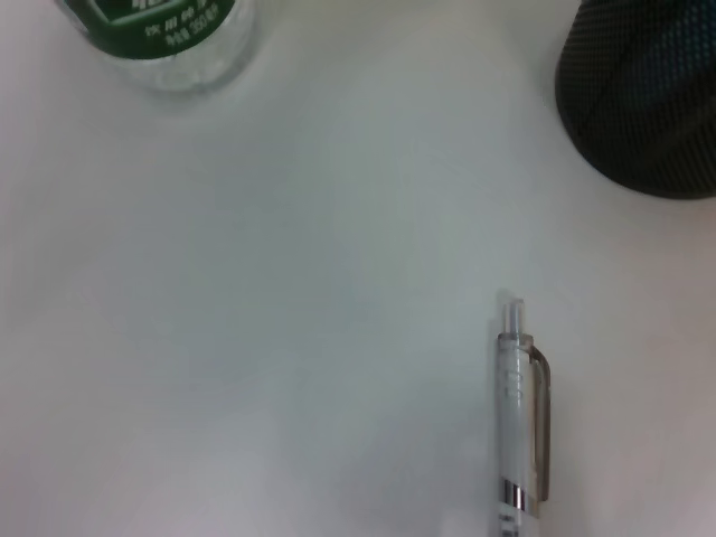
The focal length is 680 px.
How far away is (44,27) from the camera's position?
0.256 m

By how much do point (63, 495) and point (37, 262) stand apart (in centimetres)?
7.8

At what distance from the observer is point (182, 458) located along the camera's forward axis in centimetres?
21.5

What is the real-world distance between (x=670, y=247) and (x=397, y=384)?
0.321 ft

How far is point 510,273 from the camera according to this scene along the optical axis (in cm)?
22.1

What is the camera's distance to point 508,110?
0.769ft

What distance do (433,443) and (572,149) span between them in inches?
4.25

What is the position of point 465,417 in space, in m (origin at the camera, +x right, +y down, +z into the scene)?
(0.031, 0.046, 0.211)

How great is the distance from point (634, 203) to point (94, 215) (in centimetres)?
18.3

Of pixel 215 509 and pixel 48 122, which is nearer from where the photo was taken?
pixel 215 509

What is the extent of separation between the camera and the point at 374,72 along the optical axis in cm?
24.2

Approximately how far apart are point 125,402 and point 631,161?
0.176m

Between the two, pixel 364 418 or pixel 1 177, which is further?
pixel 1 177

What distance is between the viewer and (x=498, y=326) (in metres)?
0.217

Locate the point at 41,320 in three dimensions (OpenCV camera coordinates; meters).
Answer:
(-0.108, 0.017, 0.229)

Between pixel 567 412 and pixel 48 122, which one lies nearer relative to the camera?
pixel 567 412

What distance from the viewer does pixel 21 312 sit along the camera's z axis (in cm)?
23.0

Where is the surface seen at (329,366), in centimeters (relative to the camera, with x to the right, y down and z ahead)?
(-1.2, 3.1, 21.8)

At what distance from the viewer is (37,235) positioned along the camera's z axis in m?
0.236

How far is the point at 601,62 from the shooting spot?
186 millimetres

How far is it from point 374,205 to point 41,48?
0.456 feet
